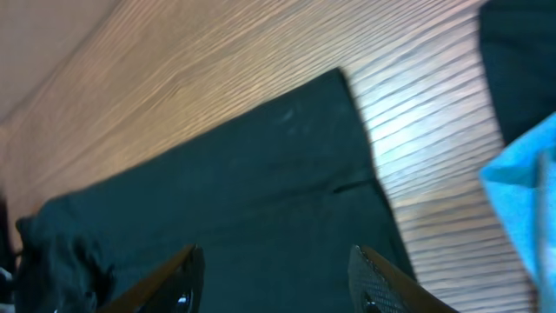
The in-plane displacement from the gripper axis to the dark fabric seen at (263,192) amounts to 13 mm left and 81 mm down.
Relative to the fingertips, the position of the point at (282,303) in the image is lower.
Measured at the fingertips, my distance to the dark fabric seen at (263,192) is 190 mm.
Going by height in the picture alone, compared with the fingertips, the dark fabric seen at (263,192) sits higher.
